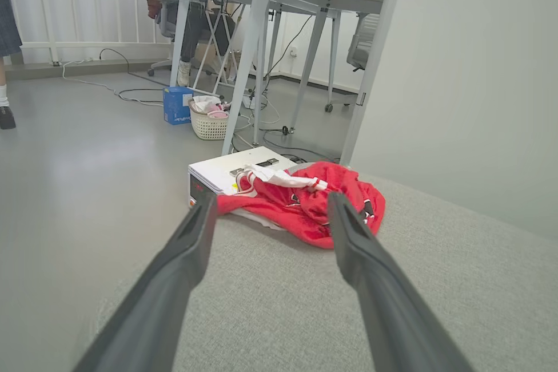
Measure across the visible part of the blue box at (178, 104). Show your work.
Actual size ≈ 20.8 cm
Opposite edges: (178, 86), (178, 123)
Size in the image = 123 - 86 = 37 px
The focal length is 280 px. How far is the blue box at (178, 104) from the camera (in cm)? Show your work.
Depth = focal length × actual size / size in the image = 280 × 20.8 / 37 = 157.4 cm
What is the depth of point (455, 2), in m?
0.538
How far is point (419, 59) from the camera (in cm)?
61.4
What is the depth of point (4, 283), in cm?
66.0
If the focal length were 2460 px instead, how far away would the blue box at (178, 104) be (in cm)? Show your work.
Depth = focal length × actual size / size in the image = 2460 × 20.8 / 37 = 1382.9 cm
